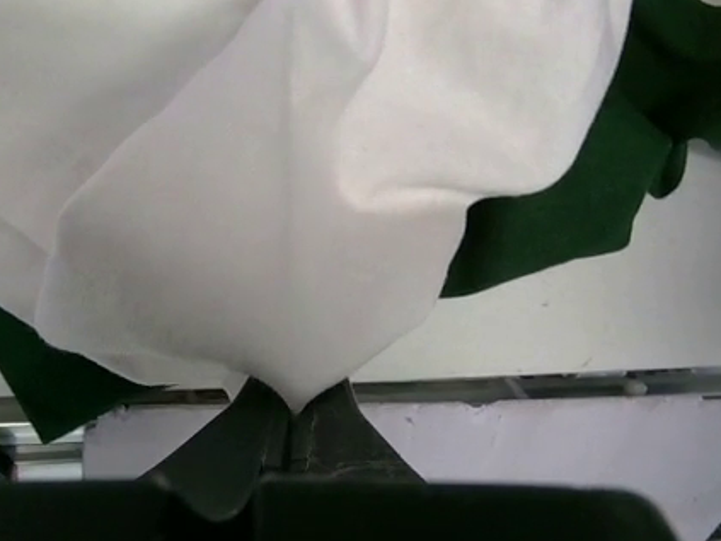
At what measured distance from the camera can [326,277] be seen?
15.5 cm

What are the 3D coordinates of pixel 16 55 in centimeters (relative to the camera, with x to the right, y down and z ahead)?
(-8.6, -5.4, 16.5)

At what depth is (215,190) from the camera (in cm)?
15.6

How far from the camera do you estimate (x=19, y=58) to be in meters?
0.165

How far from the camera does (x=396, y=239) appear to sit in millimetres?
165

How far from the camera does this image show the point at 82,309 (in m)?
0.155

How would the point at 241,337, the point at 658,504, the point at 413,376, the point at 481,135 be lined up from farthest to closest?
the point at 658,504 > the point at 413,376 > the point at 481,135 > the point at 241,337

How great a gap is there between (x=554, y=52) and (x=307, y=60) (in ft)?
0.205

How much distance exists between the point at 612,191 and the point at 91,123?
0.159 m

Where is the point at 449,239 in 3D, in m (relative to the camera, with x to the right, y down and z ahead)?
(0.023, -0.008, 0.177)

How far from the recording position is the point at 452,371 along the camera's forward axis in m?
0.277

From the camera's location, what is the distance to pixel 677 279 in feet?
0.967

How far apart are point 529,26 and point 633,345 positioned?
7.37 inches

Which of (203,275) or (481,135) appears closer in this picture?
(203,275)

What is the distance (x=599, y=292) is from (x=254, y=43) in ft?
0.611

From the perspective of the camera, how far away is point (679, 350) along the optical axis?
1.051 feet

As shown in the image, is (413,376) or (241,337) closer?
(241,337)

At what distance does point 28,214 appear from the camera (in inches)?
6.99

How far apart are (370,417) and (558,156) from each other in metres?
0.134

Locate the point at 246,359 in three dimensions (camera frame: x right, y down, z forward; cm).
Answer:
(-2.5, 2.0, 14.6)

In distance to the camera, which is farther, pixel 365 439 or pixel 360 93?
pixel 360 93

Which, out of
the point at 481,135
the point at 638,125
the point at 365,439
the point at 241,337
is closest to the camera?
the point at 365,439

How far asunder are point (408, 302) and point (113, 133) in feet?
0.297
